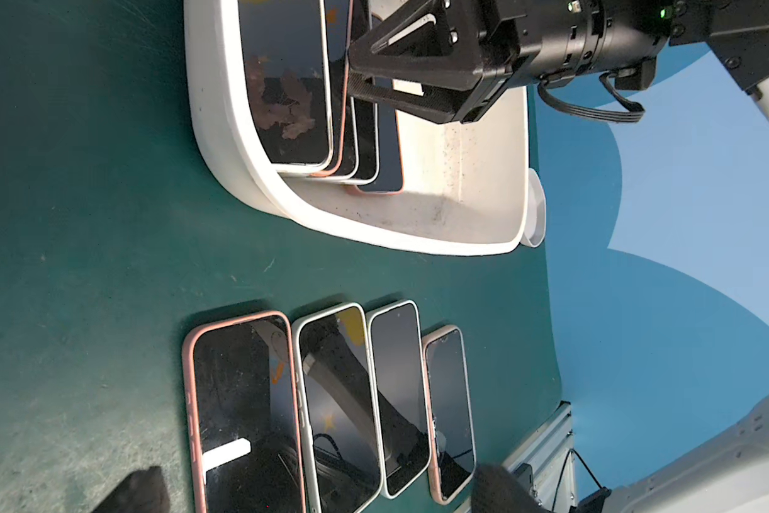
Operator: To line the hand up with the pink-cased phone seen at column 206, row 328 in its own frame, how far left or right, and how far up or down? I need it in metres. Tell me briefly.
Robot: It's 0.066 m left and 0.066 m down.
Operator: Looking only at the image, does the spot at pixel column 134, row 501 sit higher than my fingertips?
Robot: No.
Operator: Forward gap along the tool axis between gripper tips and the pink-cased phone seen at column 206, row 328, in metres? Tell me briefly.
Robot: Roughly 0.129 m.
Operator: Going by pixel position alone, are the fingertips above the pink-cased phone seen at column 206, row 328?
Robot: No.
